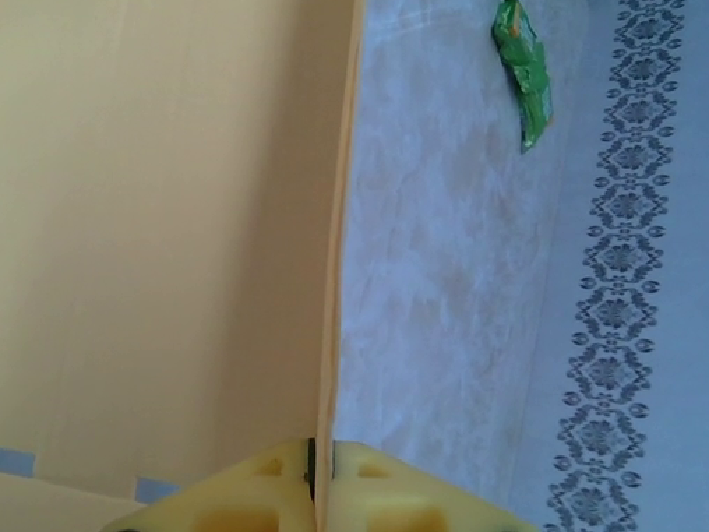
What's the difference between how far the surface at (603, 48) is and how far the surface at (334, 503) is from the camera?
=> 0.612 meters
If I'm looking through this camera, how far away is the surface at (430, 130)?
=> 0.357 meters
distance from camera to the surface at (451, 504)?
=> 0.070 meters
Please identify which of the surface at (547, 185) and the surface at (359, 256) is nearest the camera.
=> the surface at (359, 256)
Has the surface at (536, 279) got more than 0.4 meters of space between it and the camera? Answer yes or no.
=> yes
